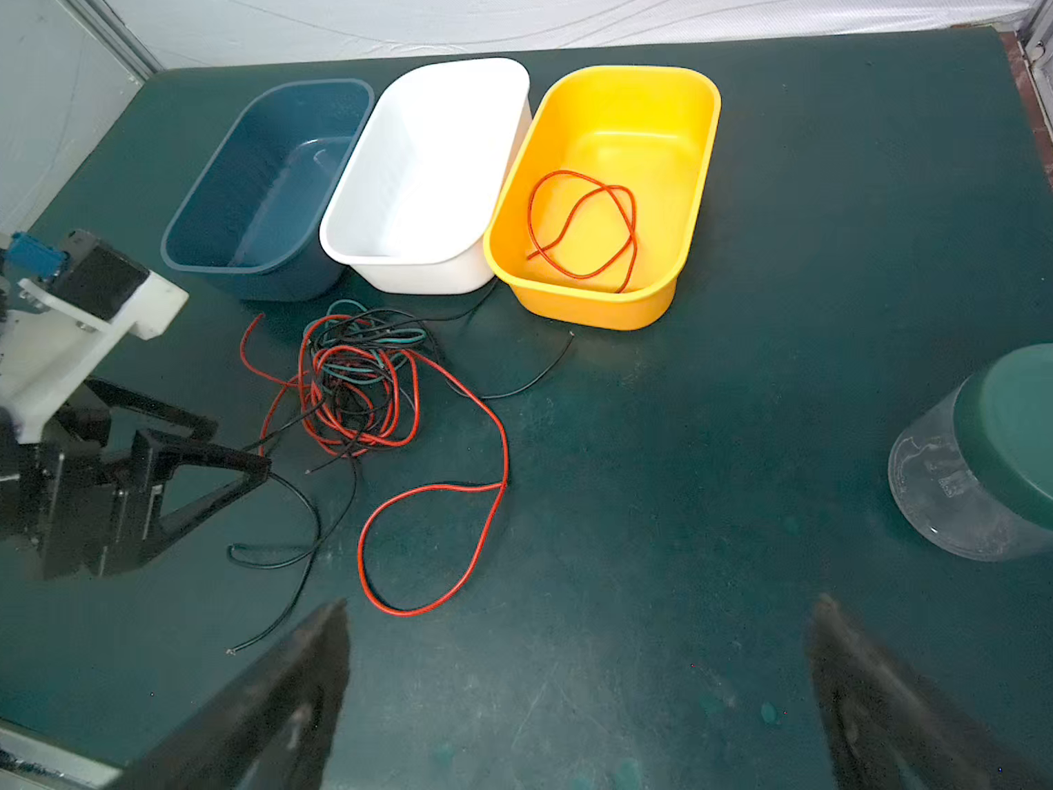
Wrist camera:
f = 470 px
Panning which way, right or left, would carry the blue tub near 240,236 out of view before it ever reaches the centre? right
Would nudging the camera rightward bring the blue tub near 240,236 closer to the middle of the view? no
